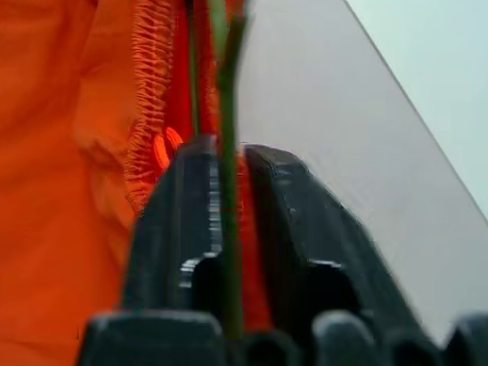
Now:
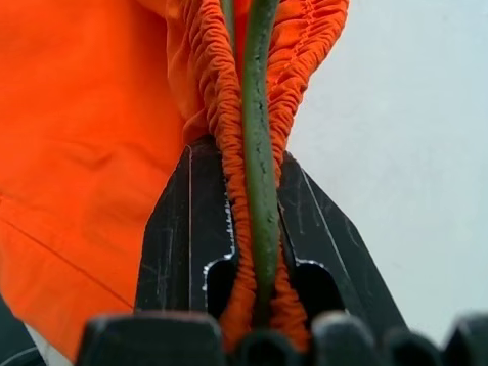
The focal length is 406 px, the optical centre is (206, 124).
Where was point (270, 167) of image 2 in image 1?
moved
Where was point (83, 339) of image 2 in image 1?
on the gripper
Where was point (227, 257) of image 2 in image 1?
on the gripper
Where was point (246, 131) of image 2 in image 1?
moved
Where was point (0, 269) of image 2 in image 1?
out of view
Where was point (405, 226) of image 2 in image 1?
out of view
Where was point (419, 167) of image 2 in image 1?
out of view
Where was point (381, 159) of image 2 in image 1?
out of view
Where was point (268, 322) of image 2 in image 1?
on the gripper
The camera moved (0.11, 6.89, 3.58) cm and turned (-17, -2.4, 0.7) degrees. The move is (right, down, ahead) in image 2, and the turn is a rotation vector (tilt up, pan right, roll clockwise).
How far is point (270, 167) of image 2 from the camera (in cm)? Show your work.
Match in image 1: it moved, so can't triangulate
Estimated depth: about 6.6 cm
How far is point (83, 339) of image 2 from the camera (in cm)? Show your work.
Match in image 1: it moves with the camera, so can't triangulate
Estimated depth: about 4.9 cm
